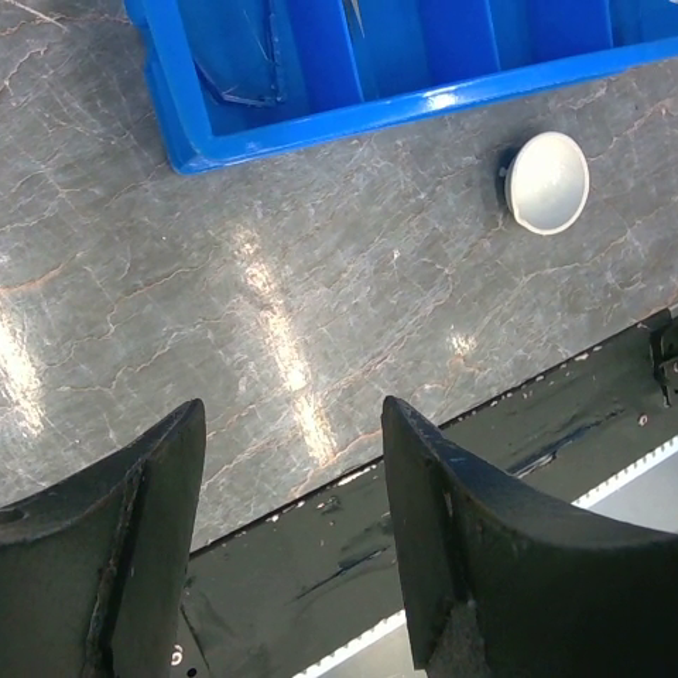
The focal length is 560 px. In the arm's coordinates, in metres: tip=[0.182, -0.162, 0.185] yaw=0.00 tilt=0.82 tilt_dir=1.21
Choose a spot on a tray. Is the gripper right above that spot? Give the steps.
Tray: pixel (336, 125)
Spot straight below the gripper: (186, 338)
Gap right in the image ≈ 0.052 m
Gap up in the image ≈ 0.099 m
Image right, in the arm's axes = (cos(yaw), sin(yaw)) = (cos(0.00), sin(0.00)) = (1.000, 0.000)
Image up, in the arm's axes = (-sin(yaw), cos(yaw)) = (0.000, 1.000)
Move = gap right × image right + gap up × image up = 0.052 × (1.000, 0.000) + 0.099 × (0.000, 1.000) = (0.052, 0.099) m
Goal = tip + move = (0.182, -0.162) + (0.052, 0.099) = (0.234, -0.063) m
Length of the move = √(0.052² + 0.099²) = 0.112 m
Lined up (within 0.02 m)? 0.112 ≥ 0.02, so no
